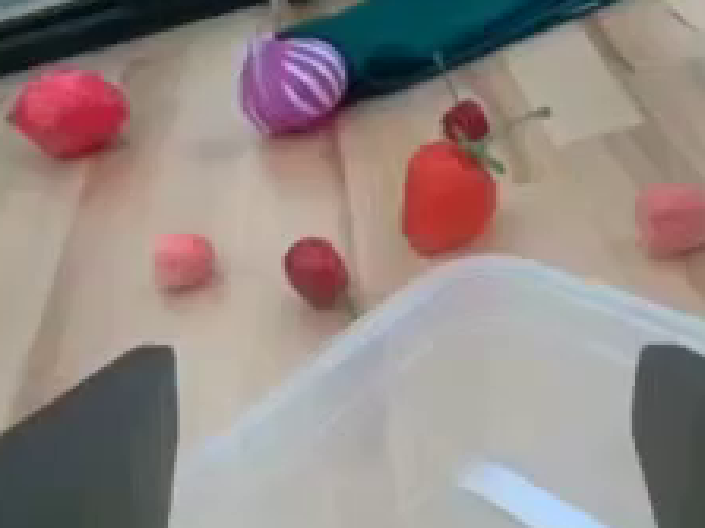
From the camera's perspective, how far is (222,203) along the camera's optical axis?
490 mm

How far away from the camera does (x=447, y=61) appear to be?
1.803 feet

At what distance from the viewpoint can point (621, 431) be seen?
309 millimetres

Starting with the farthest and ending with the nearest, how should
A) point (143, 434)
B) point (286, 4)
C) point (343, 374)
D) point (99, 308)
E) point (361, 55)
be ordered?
point (286, 4) > point (361, 55) > point (99, 308) > point (343, 374) > point (143, 434)

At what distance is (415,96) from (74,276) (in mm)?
197

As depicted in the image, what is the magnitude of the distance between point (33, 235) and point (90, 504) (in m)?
0.459

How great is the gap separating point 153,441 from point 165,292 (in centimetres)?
34.7

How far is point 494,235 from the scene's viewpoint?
1.346 ft

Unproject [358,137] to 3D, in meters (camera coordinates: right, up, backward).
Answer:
(0.003, 0.064, -0.512)

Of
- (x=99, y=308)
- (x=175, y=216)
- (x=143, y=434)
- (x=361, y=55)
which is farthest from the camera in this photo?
(x=361, y=55)

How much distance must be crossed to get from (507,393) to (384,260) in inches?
3.85

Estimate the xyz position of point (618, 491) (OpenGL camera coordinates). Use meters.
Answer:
(0.073, -0.063, -0.291)

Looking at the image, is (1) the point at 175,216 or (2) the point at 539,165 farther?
(1) the point at 175,216

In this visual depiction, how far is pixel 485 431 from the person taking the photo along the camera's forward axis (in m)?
0.323

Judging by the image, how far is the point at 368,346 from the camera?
0.943 ft

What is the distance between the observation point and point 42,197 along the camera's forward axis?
54.6 centimetres

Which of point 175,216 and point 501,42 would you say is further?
point 501,42

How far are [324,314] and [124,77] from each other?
34.2 centimetres

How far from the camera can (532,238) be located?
40.2cm

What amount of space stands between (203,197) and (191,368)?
0.132 m

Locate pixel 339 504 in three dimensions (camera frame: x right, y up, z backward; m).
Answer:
(-0.004, -0.072, -0.313)

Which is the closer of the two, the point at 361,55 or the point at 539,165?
the point at 539,165

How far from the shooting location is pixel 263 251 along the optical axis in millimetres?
445
